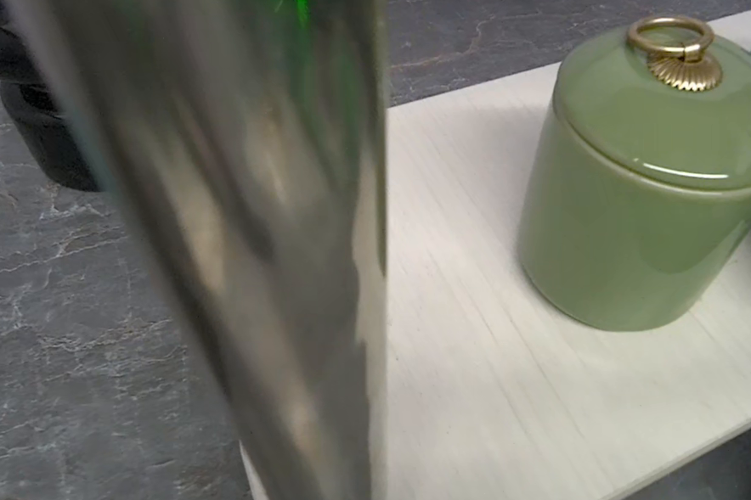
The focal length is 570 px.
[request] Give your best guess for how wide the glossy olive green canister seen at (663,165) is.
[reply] Somewhere near 0.069 meters.
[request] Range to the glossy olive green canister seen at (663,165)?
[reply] 0.159 meters or so.
